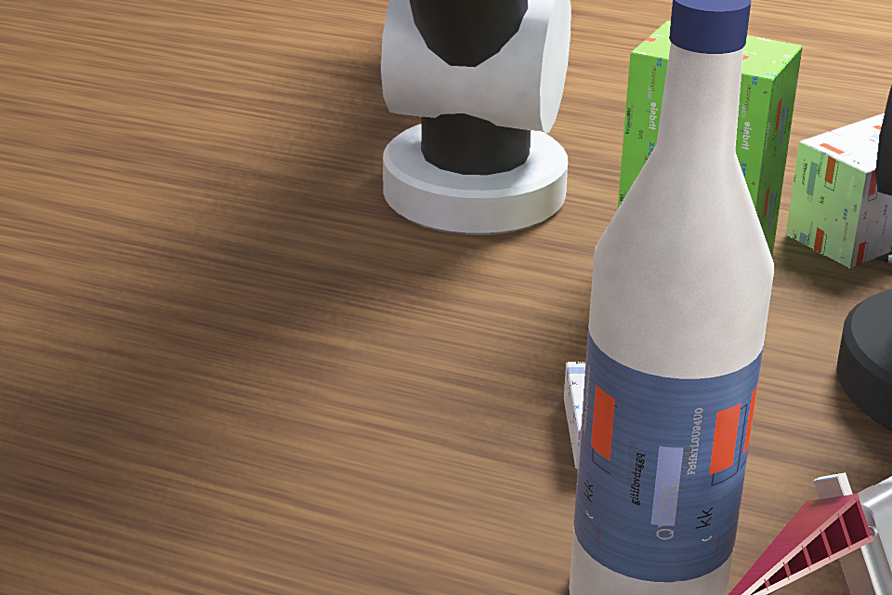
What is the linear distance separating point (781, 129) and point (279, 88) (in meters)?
0.49

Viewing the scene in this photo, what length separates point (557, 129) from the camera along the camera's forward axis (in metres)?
1.21

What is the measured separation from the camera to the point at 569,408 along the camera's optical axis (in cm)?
85.0

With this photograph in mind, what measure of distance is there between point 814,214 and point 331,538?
1.463ft

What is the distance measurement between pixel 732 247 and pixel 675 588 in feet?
0.56

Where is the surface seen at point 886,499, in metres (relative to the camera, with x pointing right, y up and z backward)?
(0.187, -0.086, -0.639)

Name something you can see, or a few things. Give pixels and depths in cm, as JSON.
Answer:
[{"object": "bottle", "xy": [675, 337], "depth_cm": 61.6}]

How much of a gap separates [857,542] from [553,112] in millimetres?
505

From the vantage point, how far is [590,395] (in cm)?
66.2

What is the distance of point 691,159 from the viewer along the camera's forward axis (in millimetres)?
600

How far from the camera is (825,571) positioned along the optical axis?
0.75 metres

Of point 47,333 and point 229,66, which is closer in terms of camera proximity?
point 47,333

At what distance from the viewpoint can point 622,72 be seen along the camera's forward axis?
1320 millimetres

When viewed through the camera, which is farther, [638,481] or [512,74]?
[512,74]

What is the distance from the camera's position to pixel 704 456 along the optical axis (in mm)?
648

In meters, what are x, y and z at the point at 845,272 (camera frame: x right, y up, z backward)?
(0.269, 0.017, -1.014)

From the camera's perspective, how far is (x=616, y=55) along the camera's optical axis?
135.5cm

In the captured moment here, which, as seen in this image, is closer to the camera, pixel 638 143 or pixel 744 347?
pixel 744 347
